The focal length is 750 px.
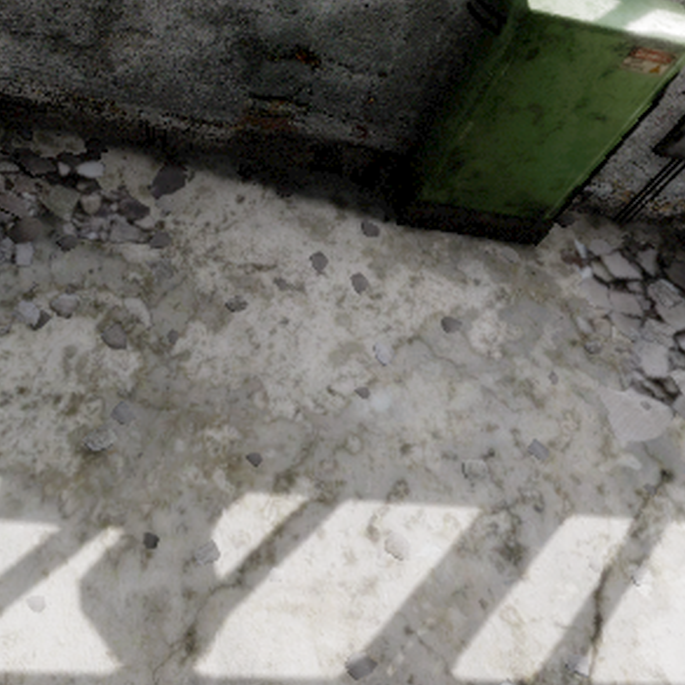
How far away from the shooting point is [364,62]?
5.68m

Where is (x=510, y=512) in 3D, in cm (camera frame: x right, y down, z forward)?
(122, 119, 588)

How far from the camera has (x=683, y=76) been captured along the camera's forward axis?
235 inches

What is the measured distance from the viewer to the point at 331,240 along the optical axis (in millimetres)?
6524

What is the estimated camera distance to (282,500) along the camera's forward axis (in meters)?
5.40

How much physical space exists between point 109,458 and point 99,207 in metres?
2.08

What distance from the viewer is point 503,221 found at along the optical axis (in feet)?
22.4

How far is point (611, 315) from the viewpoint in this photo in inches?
278

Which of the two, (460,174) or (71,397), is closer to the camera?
(71,397)

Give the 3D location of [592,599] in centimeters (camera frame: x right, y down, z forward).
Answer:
(175, 175, 577)

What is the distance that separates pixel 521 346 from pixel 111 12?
4.29 metres

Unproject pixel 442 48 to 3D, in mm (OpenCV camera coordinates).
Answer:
(775, -2308, 5589)

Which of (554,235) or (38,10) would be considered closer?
(38,10)

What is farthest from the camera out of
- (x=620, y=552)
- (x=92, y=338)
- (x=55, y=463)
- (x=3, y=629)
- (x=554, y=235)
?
(x=554, y=235)

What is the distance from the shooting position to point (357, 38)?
17.9ft

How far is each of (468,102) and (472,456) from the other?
2.71 m

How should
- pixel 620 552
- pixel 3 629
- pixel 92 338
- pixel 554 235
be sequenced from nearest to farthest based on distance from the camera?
pixel 3 629
pixel 92 338
pixel 620 552
pixel 554 235

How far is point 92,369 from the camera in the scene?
5387 mm

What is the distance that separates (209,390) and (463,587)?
2216 mm

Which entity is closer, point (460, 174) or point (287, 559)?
point (287, 559)

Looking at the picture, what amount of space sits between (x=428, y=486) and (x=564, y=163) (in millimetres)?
2836

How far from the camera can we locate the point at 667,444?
6587 mm

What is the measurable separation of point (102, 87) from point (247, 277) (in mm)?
1964
